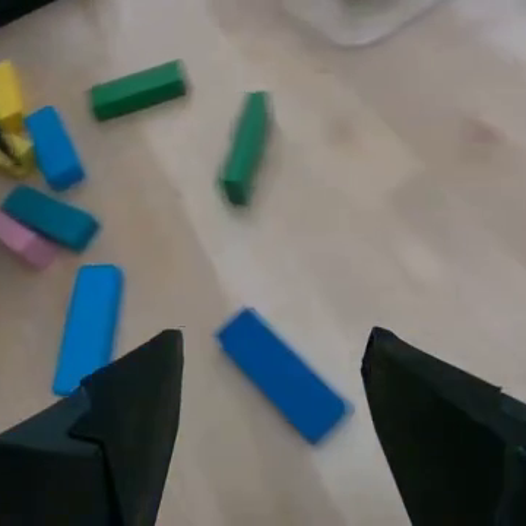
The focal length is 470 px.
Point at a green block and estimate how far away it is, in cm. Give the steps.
Location: (130, 94)
Edge pixels: (91, 106), (183, 77)
Apparent size = √((183 - 91)² + (106 - 77)²) = 96 px
Physical size ≈ 7.3 cm
Depth = focal length × physical size / apparent size = 470 × 7.3 / 96 = 35.7 cm
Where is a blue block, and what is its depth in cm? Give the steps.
Location: (311, 406)
Edge pixels: (228, 323), (332, 427)
Apparent size = √((332 - 228)² + (427 - 323)²) = 147 px
Physical size ≈ 7.1 cm
Depth = focal length × physical size / apparent size = 470 × 7.1 / 147 = 22.7 cm
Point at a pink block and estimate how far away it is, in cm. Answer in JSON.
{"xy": [32, 247], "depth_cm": 29.2}
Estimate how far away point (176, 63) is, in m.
0.355
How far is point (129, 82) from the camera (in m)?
0.358
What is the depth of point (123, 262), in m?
0.296
